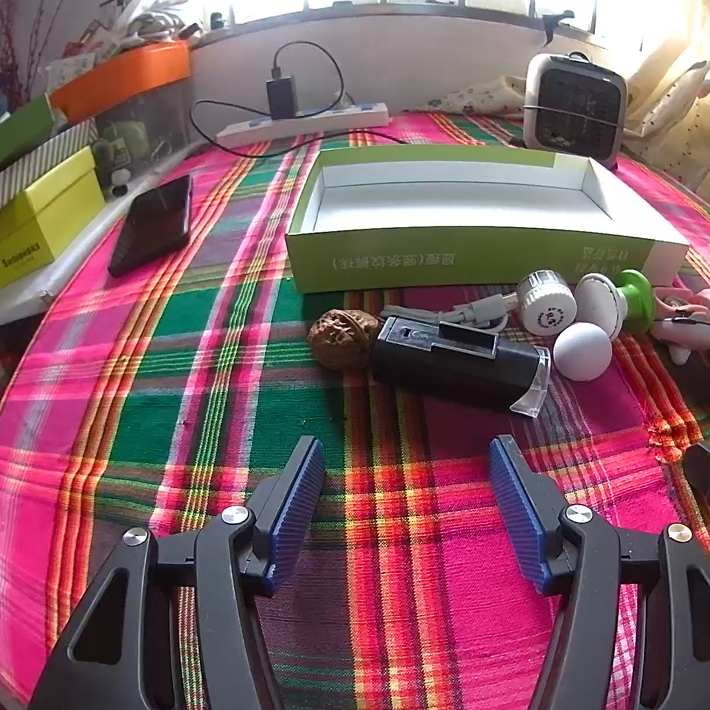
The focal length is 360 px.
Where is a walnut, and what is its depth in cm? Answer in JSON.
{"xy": [343, 338], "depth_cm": 14.1}
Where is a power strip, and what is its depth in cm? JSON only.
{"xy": [302, 122], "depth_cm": 41.8}
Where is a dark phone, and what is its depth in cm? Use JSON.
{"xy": [153, 225], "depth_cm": 23.8}
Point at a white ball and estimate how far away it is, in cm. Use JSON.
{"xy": [582, 350], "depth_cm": 13.4}
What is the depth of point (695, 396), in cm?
13.8
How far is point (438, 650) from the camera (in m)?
0.079
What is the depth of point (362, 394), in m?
0.142
